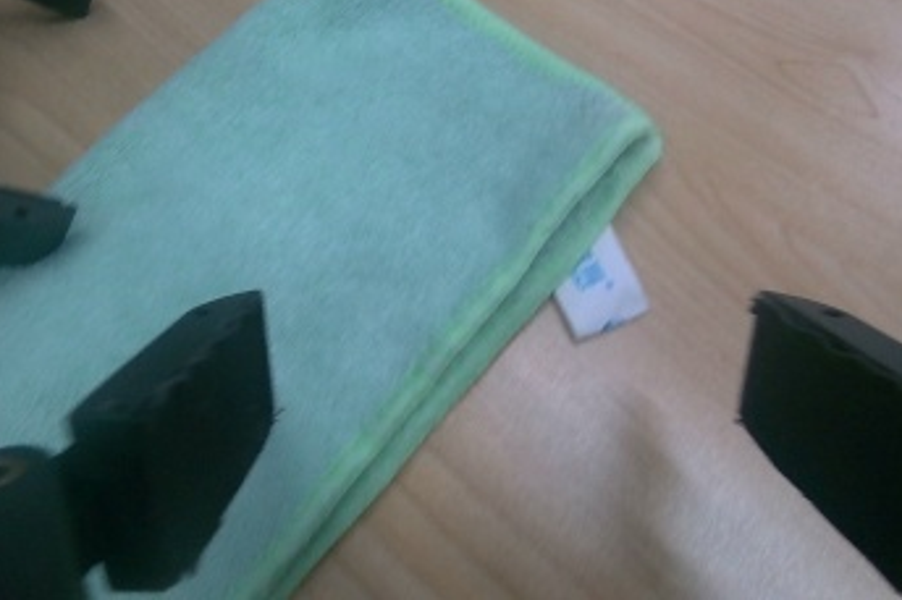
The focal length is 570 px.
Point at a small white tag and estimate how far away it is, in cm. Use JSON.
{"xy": [601, 294], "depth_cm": 14.1}
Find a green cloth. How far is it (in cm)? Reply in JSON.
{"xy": [376, 166], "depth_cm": 15.2}
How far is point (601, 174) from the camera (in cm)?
14.6
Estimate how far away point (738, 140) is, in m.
0.160
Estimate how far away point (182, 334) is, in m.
0.078
